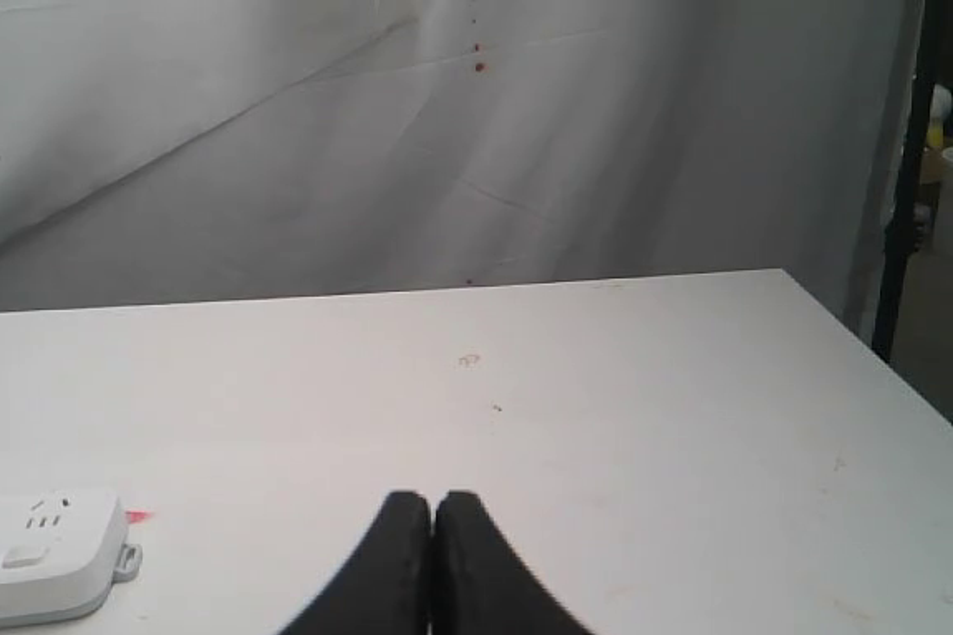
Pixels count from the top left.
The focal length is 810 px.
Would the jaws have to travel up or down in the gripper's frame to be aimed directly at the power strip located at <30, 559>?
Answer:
In gripper coordinates, the vertical direction toward the power strip located at <30, 559> is down.
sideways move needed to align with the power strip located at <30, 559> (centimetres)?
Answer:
17.6 centimetres left, more or less.
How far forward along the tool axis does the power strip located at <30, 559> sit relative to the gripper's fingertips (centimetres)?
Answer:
The power strip located at <30, 559> is 21.9 centimetres ahead.
